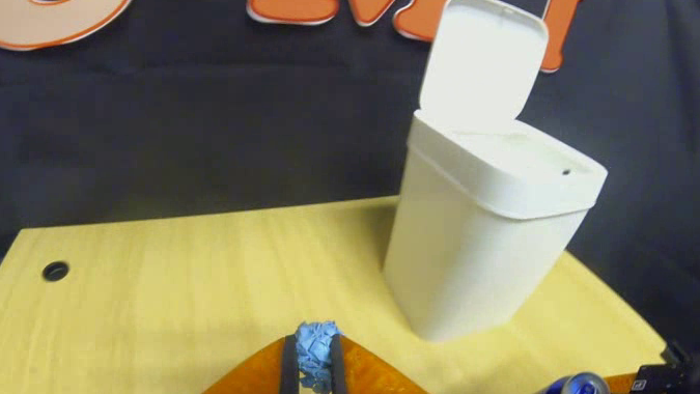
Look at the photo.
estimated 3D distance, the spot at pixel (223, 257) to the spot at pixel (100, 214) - 23.0 cm
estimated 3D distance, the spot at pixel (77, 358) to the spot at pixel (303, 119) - 47.3 cm
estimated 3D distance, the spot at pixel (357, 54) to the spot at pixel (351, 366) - 44.1 cm
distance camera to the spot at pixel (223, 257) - 44.0 cm
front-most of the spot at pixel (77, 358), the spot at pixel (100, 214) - the spot at pixel (77, 358)
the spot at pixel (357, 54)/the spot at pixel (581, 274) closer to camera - the spot at pixel (357, 54)
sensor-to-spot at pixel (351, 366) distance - 11.2 cm
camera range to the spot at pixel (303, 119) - 47.3 cm
